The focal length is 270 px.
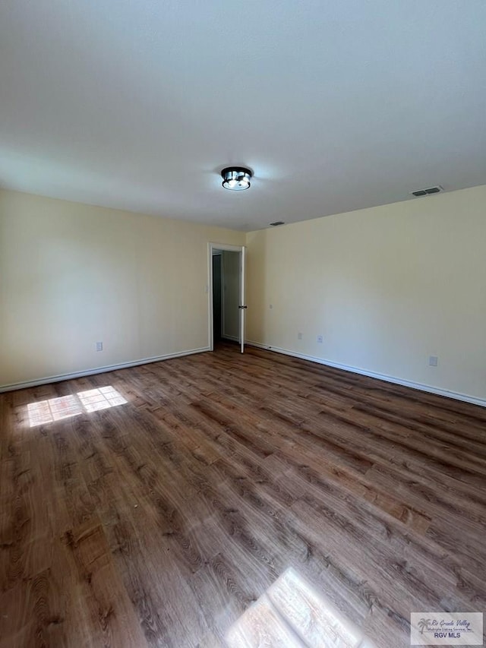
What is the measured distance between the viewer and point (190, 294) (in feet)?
16.1

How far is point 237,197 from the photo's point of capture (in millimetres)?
3277

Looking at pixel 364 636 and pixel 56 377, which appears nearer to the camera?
pixel 364 636

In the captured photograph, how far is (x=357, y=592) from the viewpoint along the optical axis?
119 cm

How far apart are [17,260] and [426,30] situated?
412 cm

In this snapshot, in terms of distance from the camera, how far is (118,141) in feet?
6.73

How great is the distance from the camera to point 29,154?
2.27m

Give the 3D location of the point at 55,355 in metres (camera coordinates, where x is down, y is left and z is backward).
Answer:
(0.43, 2.54, -3.60)

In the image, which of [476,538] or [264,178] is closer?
[476,538]

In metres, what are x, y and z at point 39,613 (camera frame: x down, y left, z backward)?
(1.20, 0.85, -1.10)

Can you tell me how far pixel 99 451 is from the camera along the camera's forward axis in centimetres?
218

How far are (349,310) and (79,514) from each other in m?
3.89

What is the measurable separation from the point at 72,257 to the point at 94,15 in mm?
3034

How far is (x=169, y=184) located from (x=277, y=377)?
2.84 metres

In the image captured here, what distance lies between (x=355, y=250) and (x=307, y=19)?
3205mm

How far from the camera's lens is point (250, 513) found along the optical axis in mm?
1615

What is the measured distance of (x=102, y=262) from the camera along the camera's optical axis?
385 centimetres

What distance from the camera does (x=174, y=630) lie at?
3.47 ft

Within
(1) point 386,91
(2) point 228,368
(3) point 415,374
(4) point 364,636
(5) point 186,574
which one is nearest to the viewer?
(4) point 364,636

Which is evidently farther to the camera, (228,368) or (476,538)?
(228,368)

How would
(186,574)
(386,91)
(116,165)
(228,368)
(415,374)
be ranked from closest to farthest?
(186,574) → (386,91) → (116,165) → (415,374) → (228,368)

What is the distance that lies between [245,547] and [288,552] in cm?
22

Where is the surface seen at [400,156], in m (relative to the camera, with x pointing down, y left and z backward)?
(-1.40, -1.32, -2.22)
